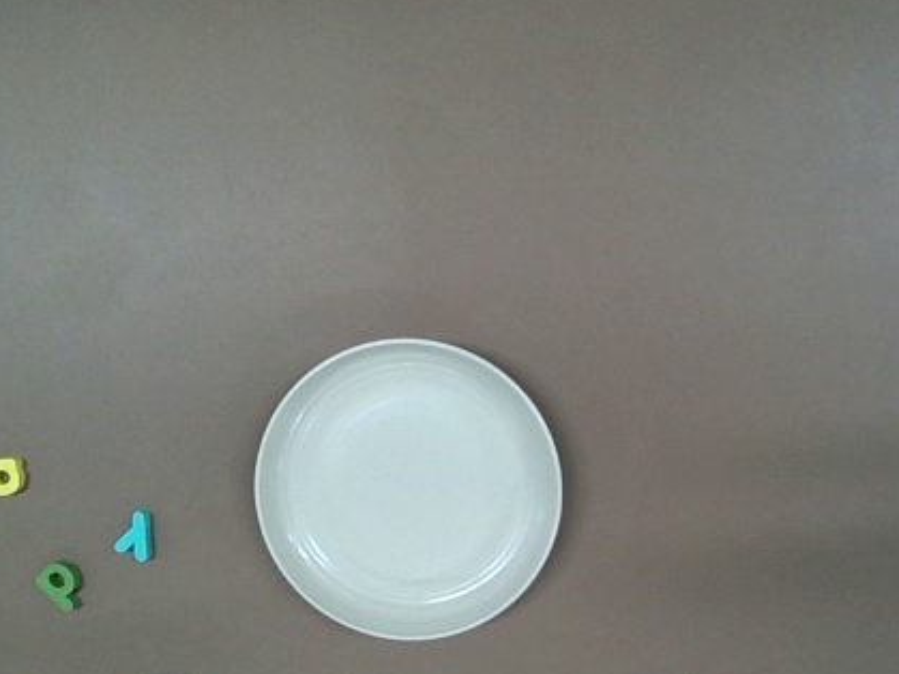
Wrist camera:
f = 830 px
How wide should I open the fingers to get around the beige plate? 19.9 centimetres.
